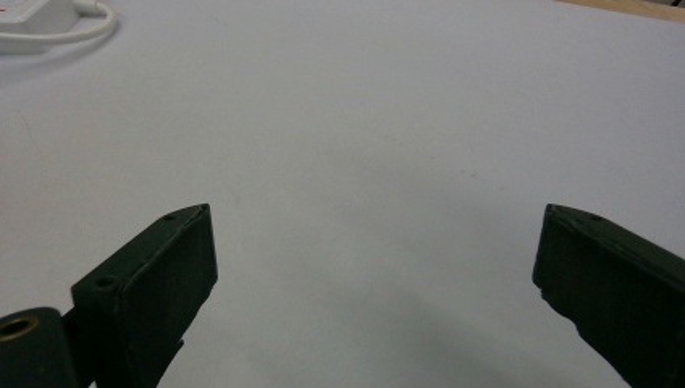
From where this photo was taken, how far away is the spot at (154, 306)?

2.5 in

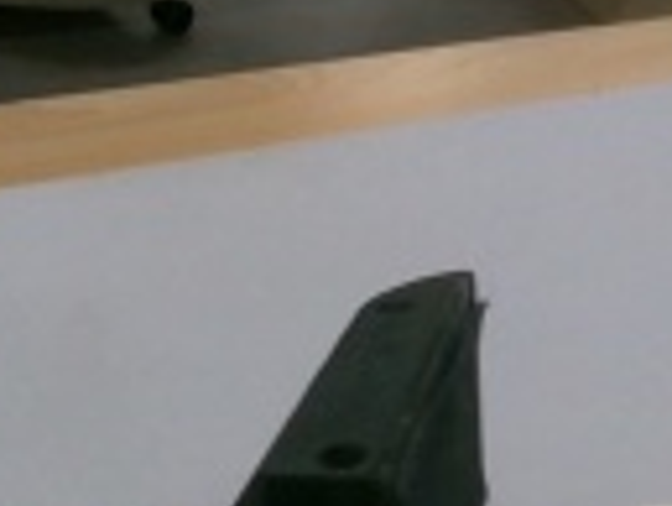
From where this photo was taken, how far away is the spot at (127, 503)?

11.8 in

